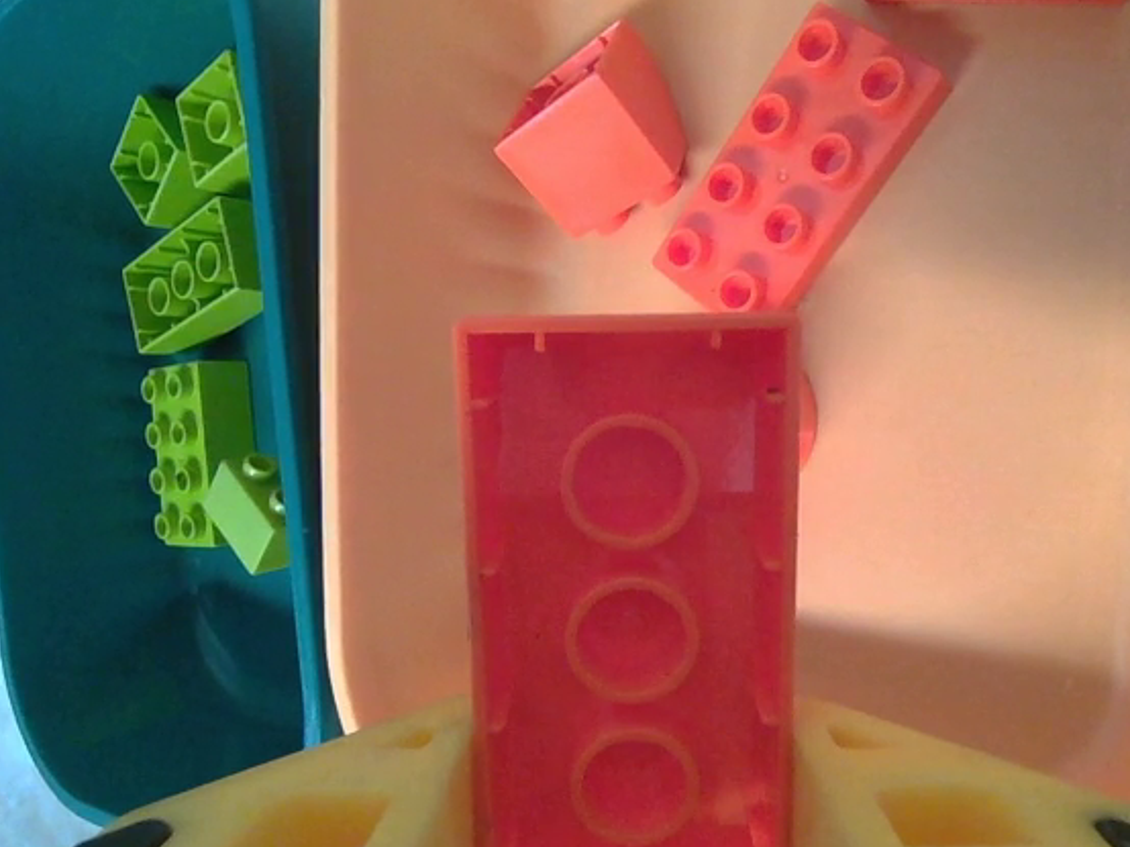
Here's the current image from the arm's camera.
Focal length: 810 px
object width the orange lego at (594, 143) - 1.6 inches
